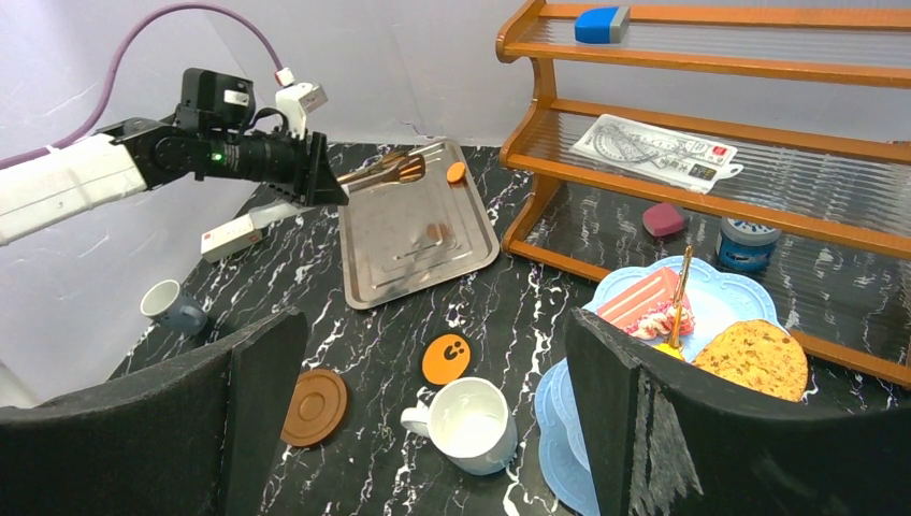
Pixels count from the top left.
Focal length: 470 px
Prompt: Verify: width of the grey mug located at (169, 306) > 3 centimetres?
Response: Yes.

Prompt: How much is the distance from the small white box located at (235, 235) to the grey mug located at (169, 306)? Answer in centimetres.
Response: Somewhere around 19.8 centimetres.

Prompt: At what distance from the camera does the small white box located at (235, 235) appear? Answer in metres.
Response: Roughly 0.883 metres.

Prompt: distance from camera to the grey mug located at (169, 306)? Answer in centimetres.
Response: Roughly 73.1 centimetres from the viewpoint.

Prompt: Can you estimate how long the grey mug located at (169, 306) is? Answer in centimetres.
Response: around 9.9 centimetres

